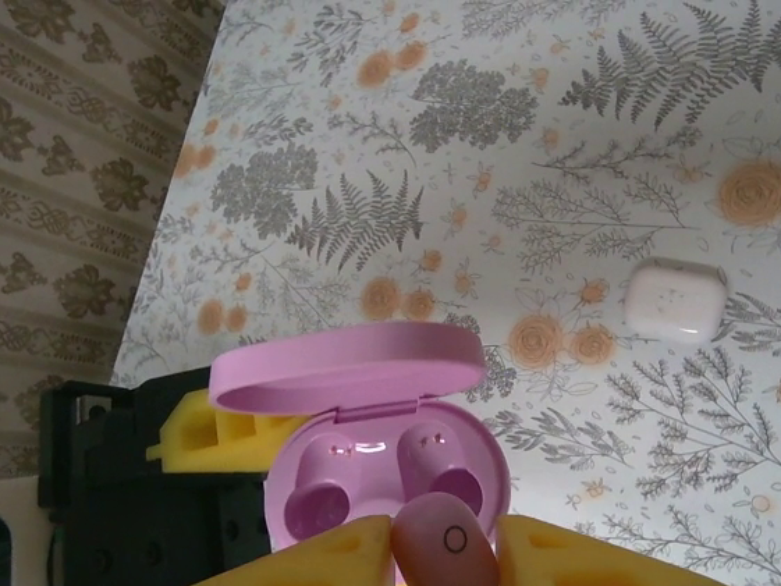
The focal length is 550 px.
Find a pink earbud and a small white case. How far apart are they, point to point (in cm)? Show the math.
Pink earbud: at (446, 554), depth ≈ 8.7 cm
Small white case: at (674, 299), depth ≈ 34.1 cm
Offset in the image plane ≈ 15.8 cm
Depth offset = 34.1 - 8.7 = 25.4 cm
Total distance = sqrt(offset in the image plane^2 + depth offset^2) = sqrt(15.8^2 + 25.4^2) = 29.9 cm
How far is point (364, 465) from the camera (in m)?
0.13
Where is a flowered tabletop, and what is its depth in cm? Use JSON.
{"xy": [770, 460], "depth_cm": 31.8}
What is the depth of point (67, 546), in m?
0.14
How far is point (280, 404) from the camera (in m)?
0.13
